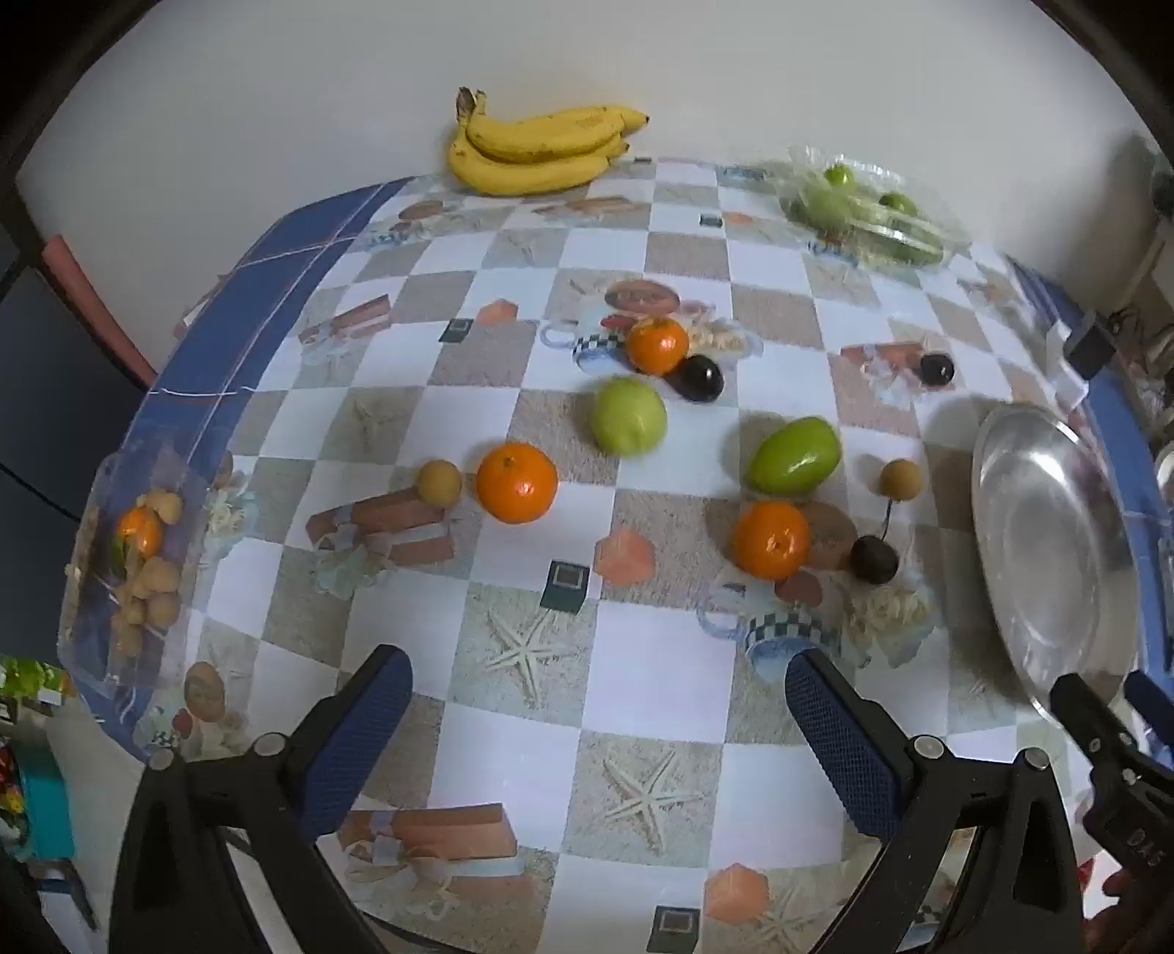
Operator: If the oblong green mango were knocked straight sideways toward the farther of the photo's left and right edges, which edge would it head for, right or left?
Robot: left
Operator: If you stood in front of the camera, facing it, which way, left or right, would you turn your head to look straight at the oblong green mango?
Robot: left
